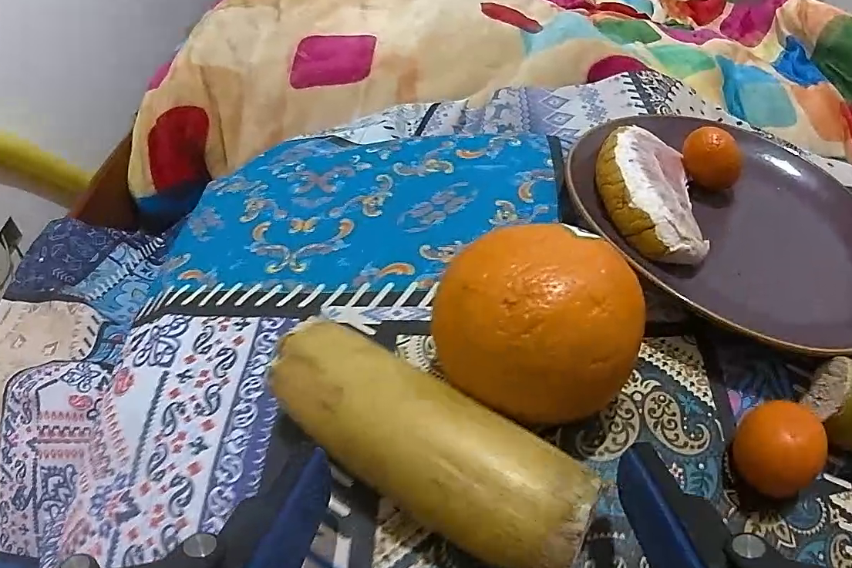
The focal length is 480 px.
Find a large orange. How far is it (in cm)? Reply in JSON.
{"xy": [539, 324], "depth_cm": 12.1}
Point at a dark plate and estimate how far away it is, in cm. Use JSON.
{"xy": [805, 262], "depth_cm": 20.3}
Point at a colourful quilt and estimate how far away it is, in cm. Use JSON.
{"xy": [550, 38], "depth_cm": 42.1}
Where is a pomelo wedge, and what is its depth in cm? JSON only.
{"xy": [643, 200], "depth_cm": 18.8}
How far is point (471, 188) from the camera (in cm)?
23.6
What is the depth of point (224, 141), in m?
0.47
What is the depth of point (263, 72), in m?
0.45
